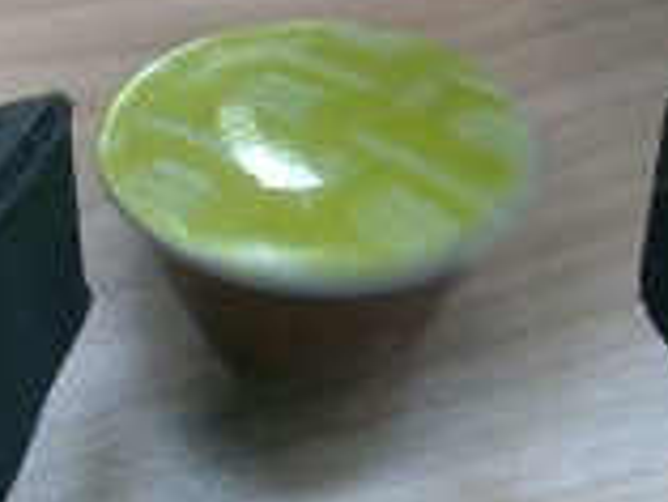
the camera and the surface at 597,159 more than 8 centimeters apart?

Yes

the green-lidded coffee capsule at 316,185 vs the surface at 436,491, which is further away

The surface at 436,491

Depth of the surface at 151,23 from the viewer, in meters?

0.162 meters

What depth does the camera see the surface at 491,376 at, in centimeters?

13.9 centimeters

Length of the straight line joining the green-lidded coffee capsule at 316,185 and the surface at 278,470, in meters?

0.058 meters

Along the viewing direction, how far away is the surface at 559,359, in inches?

5.6 inches

